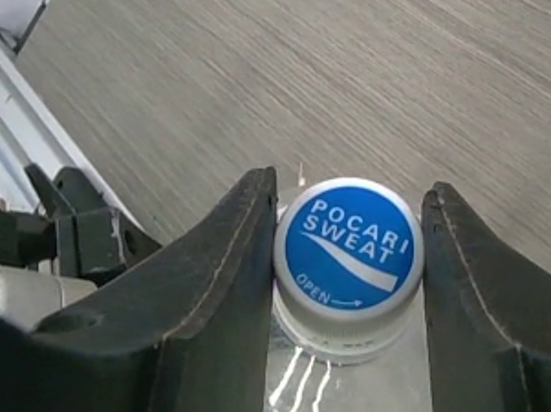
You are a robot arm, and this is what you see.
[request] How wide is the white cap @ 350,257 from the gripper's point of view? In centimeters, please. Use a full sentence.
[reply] For the white cap @ 350,257, the width is 2.6 centimeters.
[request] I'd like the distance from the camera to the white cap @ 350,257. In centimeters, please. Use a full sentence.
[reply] The distance between the lens and the white cap @ 350,257 is 12.9 centimeters.
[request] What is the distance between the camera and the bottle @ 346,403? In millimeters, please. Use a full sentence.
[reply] Seen from the camera, the bottle @ 346,403 lies at a depth of 154 millimeters.
